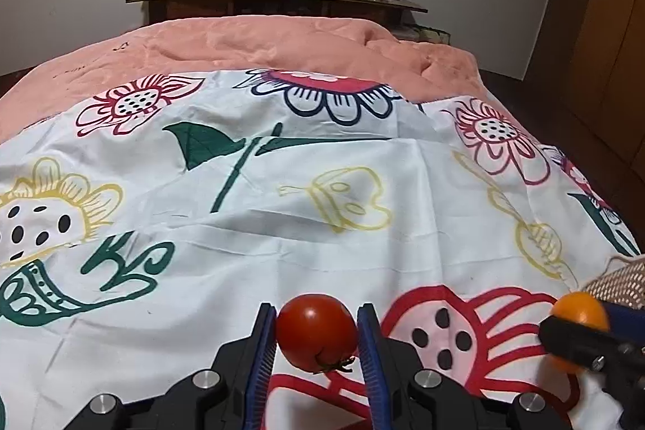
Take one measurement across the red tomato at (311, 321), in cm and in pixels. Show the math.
Actual size: about 2.9 cm
Opposite edges: (301, 294), (330, 371)
Size in pixels = sqrt((330 - 301)^2 + (371 - 294)^2) = 82 px
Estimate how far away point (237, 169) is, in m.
0.278
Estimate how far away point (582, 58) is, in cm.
149.1
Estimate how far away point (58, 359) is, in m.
0.113
